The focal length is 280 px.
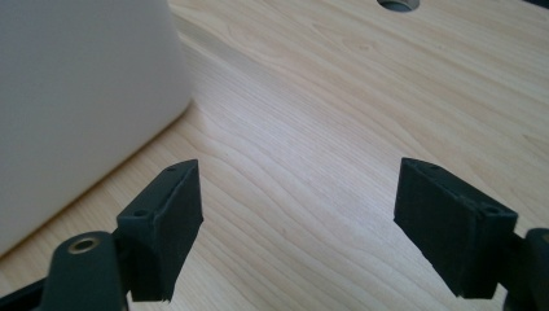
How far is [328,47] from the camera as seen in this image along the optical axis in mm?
287

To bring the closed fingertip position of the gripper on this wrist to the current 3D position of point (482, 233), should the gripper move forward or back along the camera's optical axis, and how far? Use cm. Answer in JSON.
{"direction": "back", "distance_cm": 4.8}

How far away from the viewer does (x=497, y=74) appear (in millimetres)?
268

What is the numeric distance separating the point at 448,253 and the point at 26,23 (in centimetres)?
17.4

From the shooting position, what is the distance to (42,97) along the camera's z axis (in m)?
0.139

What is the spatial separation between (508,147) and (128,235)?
0.280 meters

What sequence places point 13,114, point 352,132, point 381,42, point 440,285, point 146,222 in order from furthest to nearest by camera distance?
point 381,42 → point 352,132 → point 440,285 → point 13,114 → point 146,222

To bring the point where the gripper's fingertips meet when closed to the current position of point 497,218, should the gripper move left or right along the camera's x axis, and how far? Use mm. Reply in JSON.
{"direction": "right", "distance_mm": 42}

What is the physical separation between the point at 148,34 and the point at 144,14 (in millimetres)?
11

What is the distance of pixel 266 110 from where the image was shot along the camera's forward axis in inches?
9.75

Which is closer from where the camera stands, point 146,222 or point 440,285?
point 146,222

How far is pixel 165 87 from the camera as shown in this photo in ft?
0.651

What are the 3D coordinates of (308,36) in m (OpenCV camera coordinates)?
(0.037, -0.124, 0.295)

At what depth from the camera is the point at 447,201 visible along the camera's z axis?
0.073 m

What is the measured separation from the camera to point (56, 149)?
165 mm

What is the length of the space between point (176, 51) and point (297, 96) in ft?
0.362

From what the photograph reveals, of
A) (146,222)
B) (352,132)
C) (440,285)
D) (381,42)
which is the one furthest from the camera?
(381,42)

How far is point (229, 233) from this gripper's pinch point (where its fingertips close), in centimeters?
10.4

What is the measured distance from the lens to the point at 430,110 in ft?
0.811

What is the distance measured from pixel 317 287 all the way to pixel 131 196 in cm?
14.8

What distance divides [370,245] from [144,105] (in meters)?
0.183

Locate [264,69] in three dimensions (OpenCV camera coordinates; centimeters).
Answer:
(-0.9, -8.3, 27.3)

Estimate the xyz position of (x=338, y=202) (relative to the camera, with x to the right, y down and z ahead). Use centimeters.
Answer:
(4.7, 3.5, 20.6)

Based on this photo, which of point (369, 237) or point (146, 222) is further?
point (369, 237)

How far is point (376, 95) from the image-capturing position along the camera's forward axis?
0.839ft

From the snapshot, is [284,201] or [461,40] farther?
[461,40]

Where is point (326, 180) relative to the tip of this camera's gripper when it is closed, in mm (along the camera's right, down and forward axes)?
(32, 13, 103)
